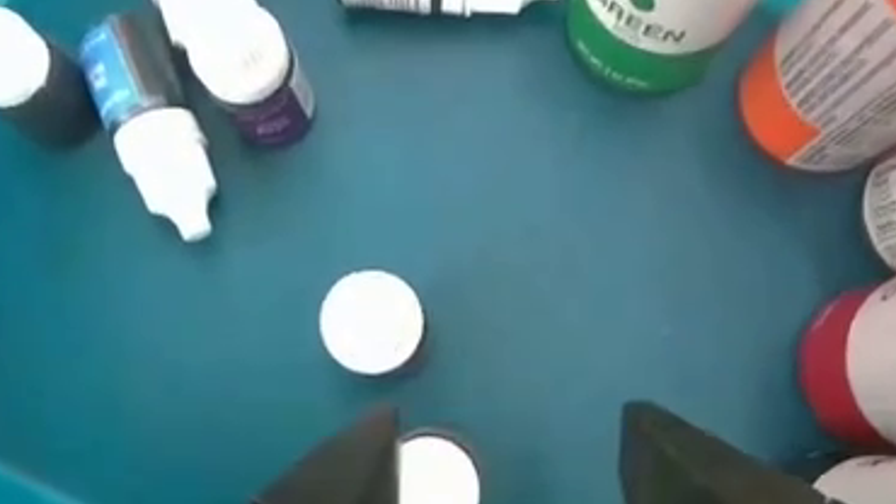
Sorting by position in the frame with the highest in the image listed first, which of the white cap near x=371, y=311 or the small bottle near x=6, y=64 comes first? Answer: The small bottle.
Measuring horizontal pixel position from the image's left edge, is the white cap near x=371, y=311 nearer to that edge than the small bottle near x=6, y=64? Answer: No.
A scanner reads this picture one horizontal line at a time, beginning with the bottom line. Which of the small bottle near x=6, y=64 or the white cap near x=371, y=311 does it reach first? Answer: The white cap.
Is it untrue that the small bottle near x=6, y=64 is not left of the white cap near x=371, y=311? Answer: Yes.
